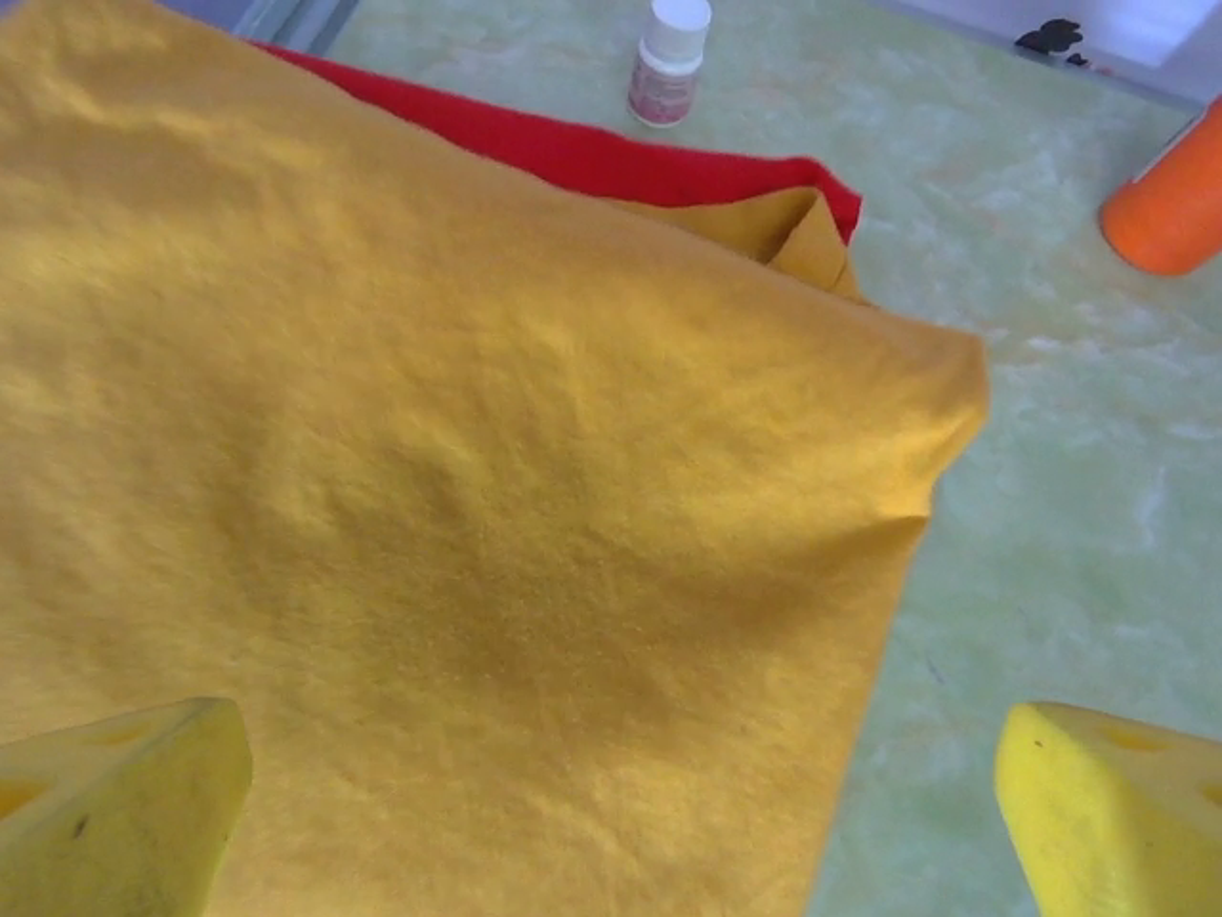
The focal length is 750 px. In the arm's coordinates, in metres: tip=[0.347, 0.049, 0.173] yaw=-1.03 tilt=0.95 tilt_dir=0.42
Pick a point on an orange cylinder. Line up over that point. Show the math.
Orange cylinder: pixel (1171, 193)
Where the gripper would land: (565, 737)
Gap right in the image ≈ 0.262 m
Gap up in the image ≈ 0.234 m
Image right, in the arm's axes = (cos(yaw), sin(yaw)) = (cos(-1.03), sin(-1.03)) = (0.515, -0.857)
Image up, in the arm's axes = (-sin(yaw), cos(yaw)) = (0.857, 0.515)
Move = gap right × image right + gap up × image up = 0.262 × (0.515, -0.857) + 0.234 × (0.857, 0.515) = (0.335, -0.104) m
Target = tip + move = (0.347, 0.049) + (0.335, -0.104) = (0.682, -0.055) m
Distance to move = √(0.335² + (-0.104)²) = 0.351 m
Lined up before moving (within 0.02 m)? 0.351 ≥ 0.02, so no
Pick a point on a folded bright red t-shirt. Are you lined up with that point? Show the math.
Folded bright red t-shirt: pixel (611, 157)
Where the gripper would land: (565, 737)
Gap right in the image ≈ 0.006 m
Gap up in the image ≈ 0.162 m
Image right, in the arm's axes = (cos(yaw), sin(yaw)) = (cos(-1.03), sin(-1.03)) = (0.515, -0.857)
Image up, in the arm's axes = (-sin(yaw), cos(yaw)) = (0.857, 0.515)
Move = gap right × image right + gap up × image up = 0.006 × (0.515, -0.857) + 0.162 × (0.857, 0.515) = (0.142, 0.078) m
Target = tip + move = (0.347, 0.049) + (0.142, 0.078) = (0.489, 0.127) m
Distance to move = √(0.142² + 0.078²) = 0.162 m
Lined up (within 0.02 m)? 0.162 ≥ 0.02, so no
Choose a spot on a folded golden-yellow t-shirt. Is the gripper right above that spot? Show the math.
Folded golden-yellow t-shirt: pixel (459, 514)
Where the gripper would land: (565, 737)
Gap right in the image ≈ -0.027 m
Gap up in the image ≈ 0.045 m
Image right, in the arm's axes = (cos(yaw), sin(yaw)) = (cos(-1.03), sin(-1.03)) = (0.515, -0.857)
Image up, in the arm's axes = (-sin(yaw), cos(yaw)) = (0.857, 0.515)
Move = gap right × image right + gap up × image up = -0.027 × (0.515, -0.857) + 0.045 × (0.857, 0.515) = (0.025, 0.046) m
Target = tip + move = (0.347, 0.049) + (0.025, 0.046) = (0.372, 0.095) m
Distance to move = √(0.025² + 0.046²) = 0.052 m
Lined up (within 0.02 m)? 0.052 ≥ 0.02, so no
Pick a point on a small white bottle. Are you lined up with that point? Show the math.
Small white bottle: pixel (667, 62)
Where the gripper would land: (565, 737)
Gap right in the image ≈ 0.036 m
Gap up in the image ≈ 0.269 m
Image right, in the arm's axes = (cos(yaw), sin(yaw)) = (cos(-1.03), sin(-1.03)) = (0.515, -0.857)
Image up, in the arm's axes = (-sin(yaw), cos(yaw)) = (0.857, 0.515)
Move = gap right × image right + gap up × image up = 0.036 × (0.515, -0.857) + 0.269 × (0.857, 0.515) = (0.249, 0.108) m
Target = tip + move = (0.347, 0.049) + (0.249, 0.108) = (0.596, 0.157) m
Distance to move = √(0.249² + 0.108²) = 0.271 m
Lined up (within 0.02 m)? 0.271 ≥ 0.02, so no
